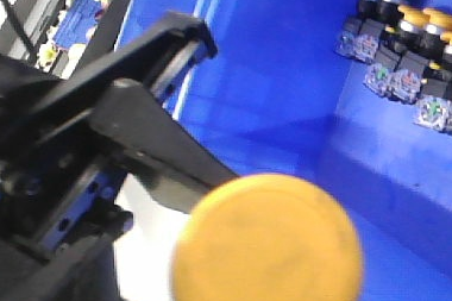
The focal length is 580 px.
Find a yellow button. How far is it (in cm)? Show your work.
Position in the image: (267, 277)
Edge pixels: (176, 250), (359, 295)
Apparent size = √((359 − 176)² + (295 − 250)²) = 188 px
Actual size ≈ 3.6 cm
Depth = focal length × actual size ÷ apparent size = 580 × 3.6 ÷ 188 = 11.1 cm
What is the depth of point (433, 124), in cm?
40.6
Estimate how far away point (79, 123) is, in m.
0.192
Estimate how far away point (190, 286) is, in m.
0.110
